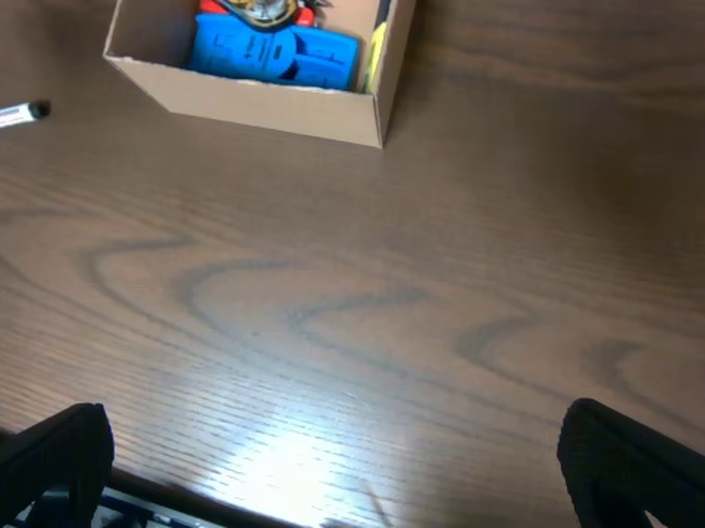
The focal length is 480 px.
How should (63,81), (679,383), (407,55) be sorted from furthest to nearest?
1. (63,81)
2. (407,55)
3. (679,383)

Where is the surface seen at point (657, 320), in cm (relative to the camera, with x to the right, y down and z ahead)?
(22.3, 4.1, 35.7)

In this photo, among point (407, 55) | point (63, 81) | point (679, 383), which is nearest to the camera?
point (679, 383)

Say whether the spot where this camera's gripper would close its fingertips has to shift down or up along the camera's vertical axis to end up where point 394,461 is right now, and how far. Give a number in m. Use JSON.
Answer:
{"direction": "down", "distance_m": 0.116}

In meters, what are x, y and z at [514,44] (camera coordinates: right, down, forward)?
(0.131, -0.177, 0.388)

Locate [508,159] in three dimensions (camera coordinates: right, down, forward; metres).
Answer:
(0.123, -0.083, 0.379)

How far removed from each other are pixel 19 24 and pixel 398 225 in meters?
0.41

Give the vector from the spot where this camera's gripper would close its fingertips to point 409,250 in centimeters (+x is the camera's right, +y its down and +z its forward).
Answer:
(4.9, -4.6, 28.5)

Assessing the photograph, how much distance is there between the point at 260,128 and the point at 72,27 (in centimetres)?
21.4

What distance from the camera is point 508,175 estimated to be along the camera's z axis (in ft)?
1.24

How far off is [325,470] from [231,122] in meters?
0.30

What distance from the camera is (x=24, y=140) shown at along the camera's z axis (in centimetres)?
42.3

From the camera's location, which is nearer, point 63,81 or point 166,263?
point 166,263

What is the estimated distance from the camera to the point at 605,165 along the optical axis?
0.37 meters

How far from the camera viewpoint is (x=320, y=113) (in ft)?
1.10

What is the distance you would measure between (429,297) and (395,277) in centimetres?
3.0

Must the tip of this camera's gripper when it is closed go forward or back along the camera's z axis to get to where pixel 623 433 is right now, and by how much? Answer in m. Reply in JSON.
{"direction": "back", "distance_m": 0.017}

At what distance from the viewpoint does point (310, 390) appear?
1.234 ft

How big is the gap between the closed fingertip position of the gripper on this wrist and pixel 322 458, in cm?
30.0

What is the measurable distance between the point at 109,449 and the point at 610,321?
358mm

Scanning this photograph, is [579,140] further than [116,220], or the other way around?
[116,220]

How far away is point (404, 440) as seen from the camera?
36.6cm

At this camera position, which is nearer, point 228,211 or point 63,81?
point 228,211

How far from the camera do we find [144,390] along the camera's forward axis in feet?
1.28

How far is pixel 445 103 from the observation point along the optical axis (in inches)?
15.31

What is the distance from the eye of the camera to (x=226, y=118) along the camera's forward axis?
0.40m

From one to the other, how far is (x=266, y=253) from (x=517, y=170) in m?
0.21
